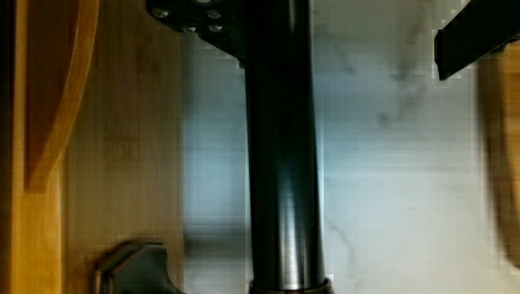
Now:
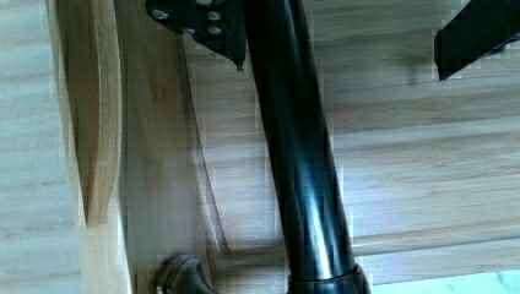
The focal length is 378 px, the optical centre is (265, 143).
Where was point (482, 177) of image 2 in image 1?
out of view
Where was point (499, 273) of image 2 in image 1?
out of view
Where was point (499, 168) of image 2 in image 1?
out of view
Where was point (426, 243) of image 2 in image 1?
out of view
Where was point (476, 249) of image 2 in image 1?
out of view
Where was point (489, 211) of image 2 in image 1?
out of view
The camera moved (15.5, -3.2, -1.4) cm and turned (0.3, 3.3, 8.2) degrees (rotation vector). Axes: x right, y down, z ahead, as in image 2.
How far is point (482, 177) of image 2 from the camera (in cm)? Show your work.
Same point in image 1: out of view, so can't triangulate
Estimated depth ≈ 19.7 cm
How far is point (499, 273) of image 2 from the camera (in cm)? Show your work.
Same point in image 1: out of view, so can't triangulate
Estimated depth ≈ 20.3 cm
